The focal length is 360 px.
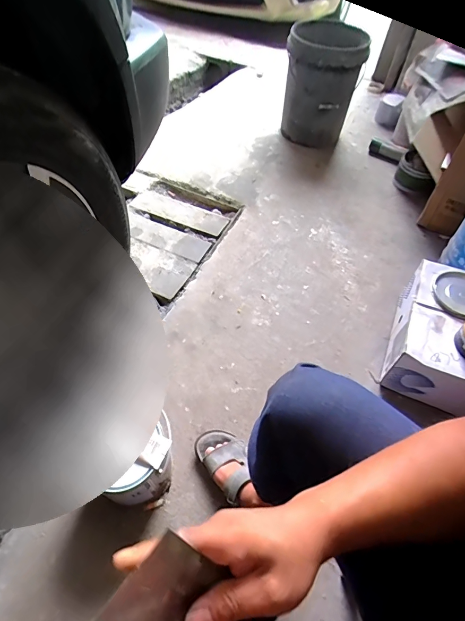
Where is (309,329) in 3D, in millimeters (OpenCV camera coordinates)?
(221, 54, 1048)

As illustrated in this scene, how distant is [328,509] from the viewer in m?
0.288

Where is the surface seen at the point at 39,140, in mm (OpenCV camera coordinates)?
(-290, -254, 546)

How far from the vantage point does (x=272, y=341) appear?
1026mm

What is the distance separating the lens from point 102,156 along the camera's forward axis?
69.9 cm

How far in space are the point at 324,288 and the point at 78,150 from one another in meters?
0.779

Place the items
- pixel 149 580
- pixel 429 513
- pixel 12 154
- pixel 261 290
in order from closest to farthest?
pixel 149 580 → pixel 429 513 → pixel 12 154 → pixel 261 290

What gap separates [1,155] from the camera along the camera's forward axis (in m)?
0.518

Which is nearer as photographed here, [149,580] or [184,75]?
[149,580]

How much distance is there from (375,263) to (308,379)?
91.0 centimetres

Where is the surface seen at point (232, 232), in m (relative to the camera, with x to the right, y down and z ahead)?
(-0.001, -0.276, 1.291)

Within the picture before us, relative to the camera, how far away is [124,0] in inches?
28.75

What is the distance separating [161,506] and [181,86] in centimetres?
217.9

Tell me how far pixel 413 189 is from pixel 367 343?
867mm

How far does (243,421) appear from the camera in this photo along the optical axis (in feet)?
2.867

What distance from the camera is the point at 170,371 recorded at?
36.49 inches

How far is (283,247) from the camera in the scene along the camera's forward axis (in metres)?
1.250

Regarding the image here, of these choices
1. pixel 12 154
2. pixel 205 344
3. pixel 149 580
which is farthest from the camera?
pixel 205 344

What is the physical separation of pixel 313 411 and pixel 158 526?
536 mm

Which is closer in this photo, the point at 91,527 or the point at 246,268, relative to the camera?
the point at 91,527

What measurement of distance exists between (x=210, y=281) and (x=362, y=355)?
496 millimetres

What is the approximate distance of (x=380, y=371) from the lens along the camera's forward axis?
37.96 inches
